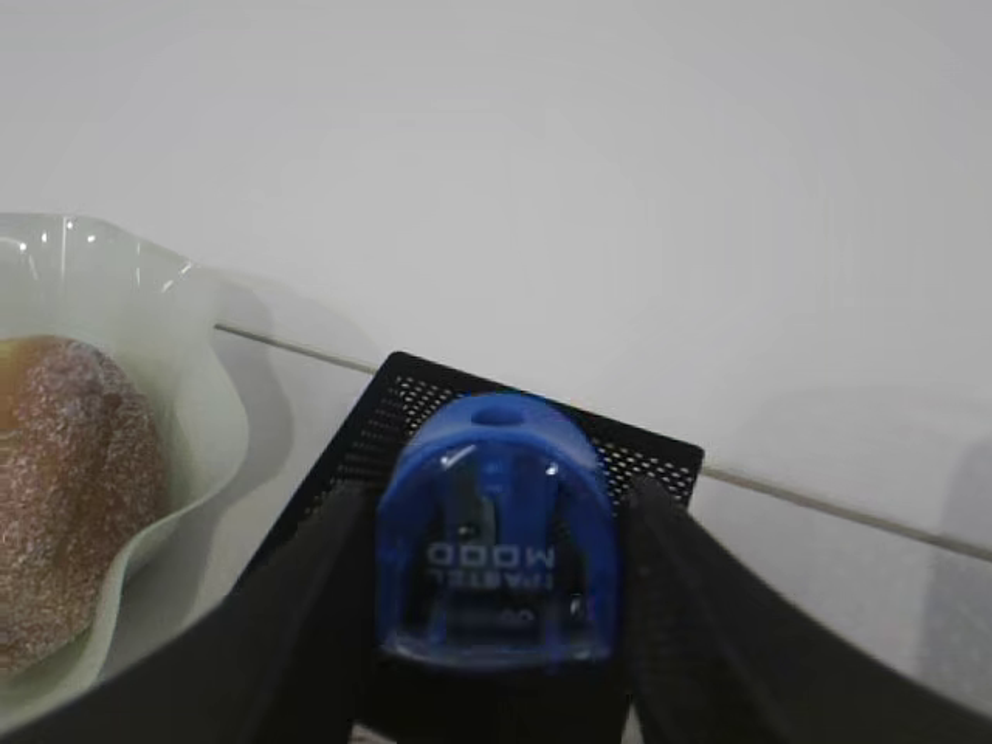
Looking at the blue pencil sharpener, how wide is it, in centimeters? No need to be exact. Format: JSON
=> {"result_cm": 3}
